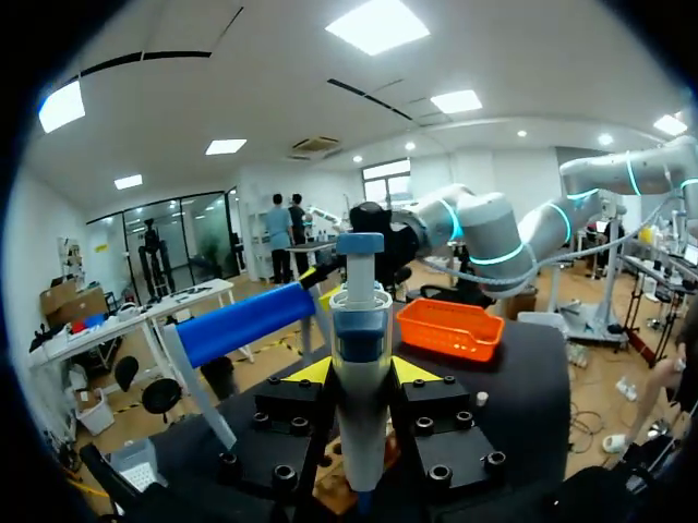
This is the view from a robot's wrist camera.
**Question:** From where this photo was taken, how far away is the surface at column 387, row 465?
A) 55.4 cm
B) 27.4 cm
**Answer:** B)

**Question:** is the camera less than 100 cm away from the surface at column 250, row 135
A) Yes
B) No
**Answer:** B)

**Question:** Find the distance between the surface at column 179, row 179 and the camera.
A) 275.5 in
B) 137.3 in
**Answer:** B)

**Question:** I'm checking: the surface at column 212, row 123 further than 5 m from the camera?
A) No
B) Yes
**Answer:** A)

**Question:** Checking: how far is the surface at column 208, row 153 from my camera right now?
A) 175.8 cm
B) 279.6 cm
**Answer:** B)

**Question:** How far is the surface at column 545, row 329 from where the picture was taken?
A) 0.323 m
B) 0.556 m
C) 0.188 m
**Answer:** B)

